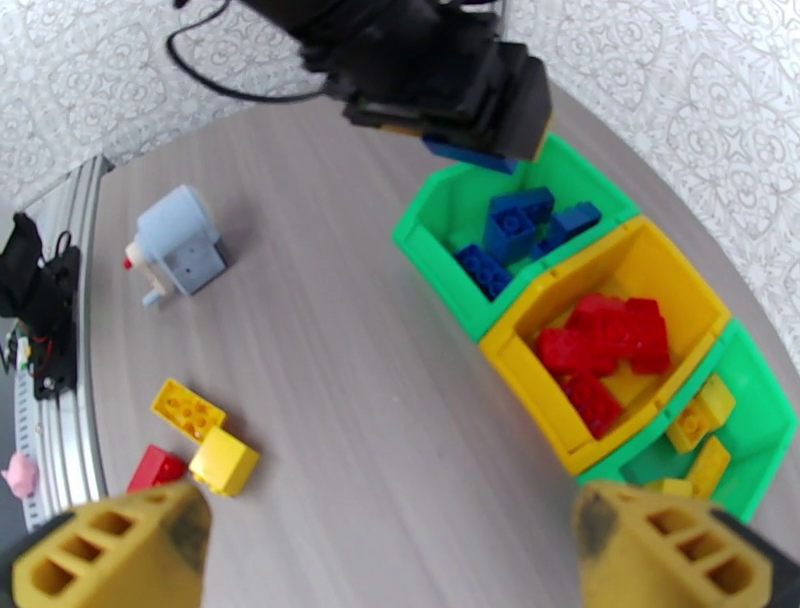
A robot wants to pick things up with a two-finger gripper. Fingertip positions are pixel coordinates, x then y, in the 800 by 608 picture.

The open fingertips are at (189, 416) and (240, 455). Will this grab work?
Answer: No

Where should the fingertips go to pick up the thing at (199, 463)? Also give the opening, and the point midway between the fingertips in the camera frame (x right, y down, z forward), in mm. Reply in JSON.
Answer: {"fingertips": [[216, 419], [241, 514]], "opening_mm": 78, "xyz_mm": [-126, 117, 277]}

